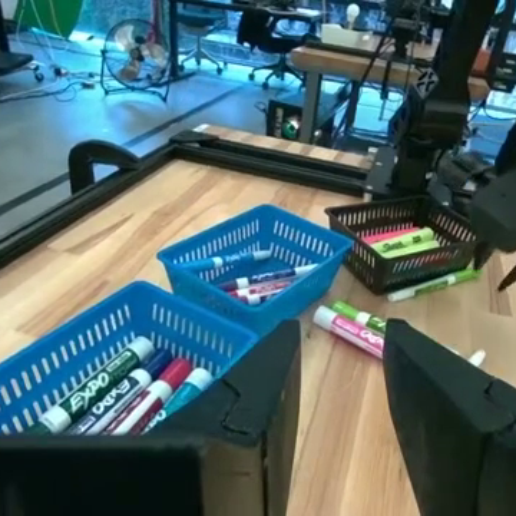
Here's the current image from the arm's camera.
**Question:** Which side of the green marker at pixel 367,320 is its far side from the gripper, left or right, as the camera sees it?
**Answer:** right

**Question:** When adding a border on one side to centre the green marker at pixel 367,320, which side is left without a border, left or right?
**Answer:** left

